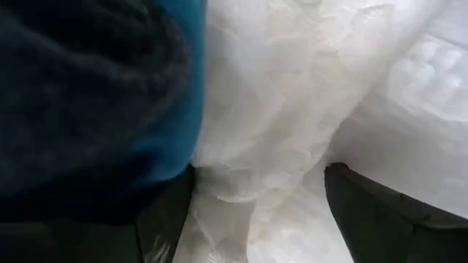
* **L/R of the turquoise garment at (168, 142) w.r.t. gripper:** Left
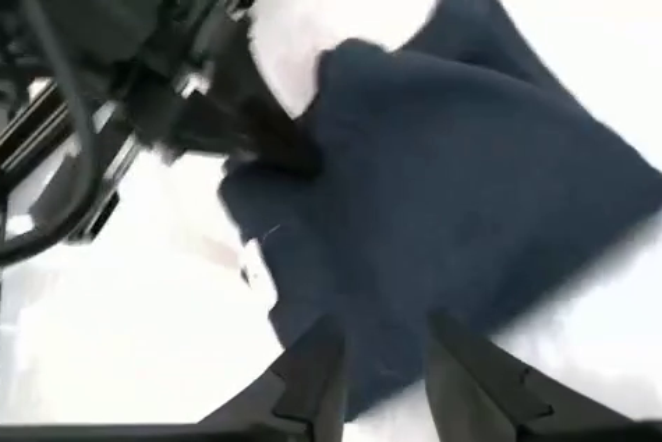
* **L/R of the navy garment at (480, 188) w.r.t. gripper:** Right
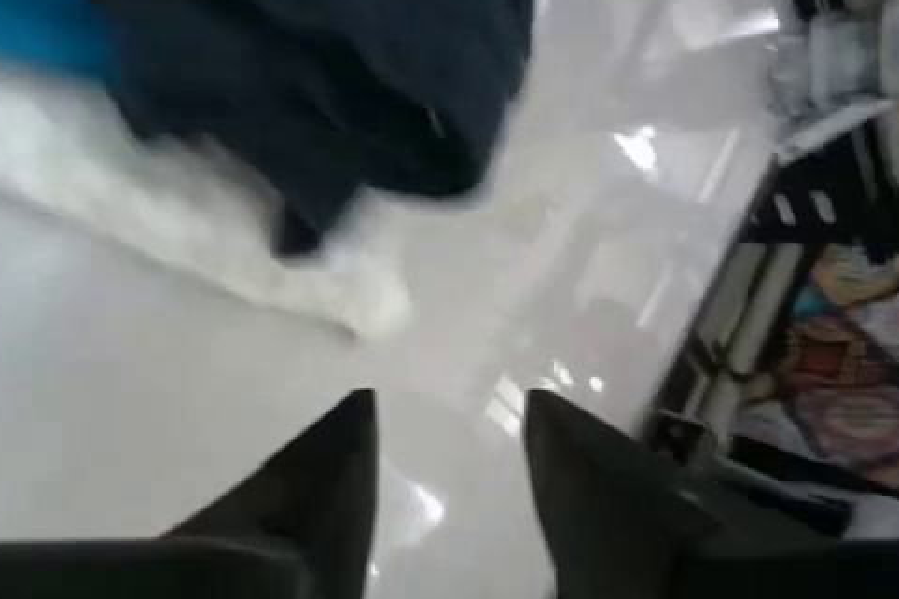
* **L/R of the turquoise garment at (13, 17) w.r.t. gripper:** Left
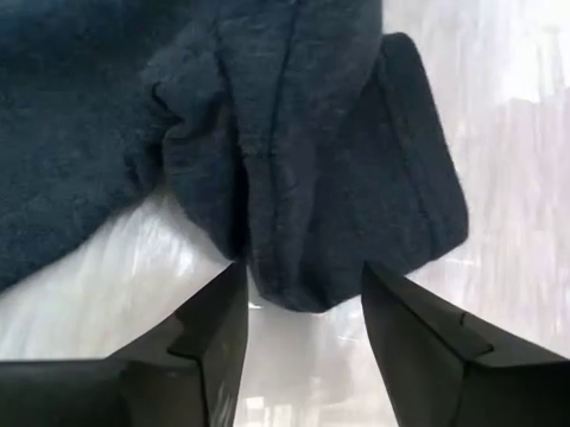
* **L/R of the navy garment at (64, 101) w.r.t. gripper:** Left
